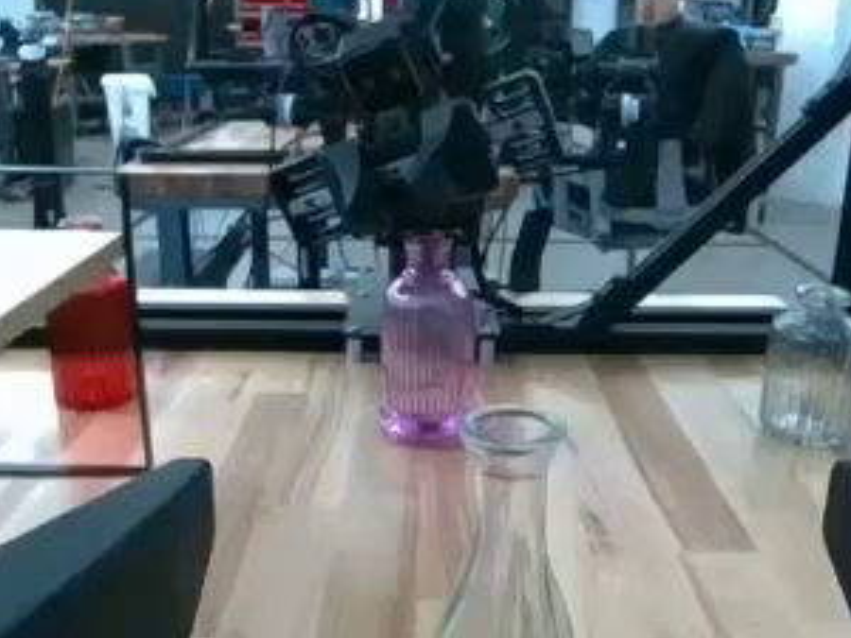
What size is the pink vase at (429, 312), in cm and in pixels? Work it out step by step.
Real size ≈ 13.4 cm
Opposite edges: (429, 233), (429, 443)
Size in pixels = 443 − 233 = 210 px
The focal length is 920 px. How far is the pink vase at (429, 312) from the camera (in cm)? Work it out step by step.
Depth = focal length × real size / size in pixels = 920 × 13.4 / 210 = 58.7 cm
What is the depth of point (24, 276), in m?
0.412
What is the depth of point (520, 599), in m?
0.319
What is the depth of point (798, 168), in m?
0.826
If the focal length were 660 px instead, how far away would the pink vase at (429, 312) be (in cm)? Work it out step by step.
Depth = focal length × real size / size in pixels = 660 × 13.4 / 210 = 42.1 cm
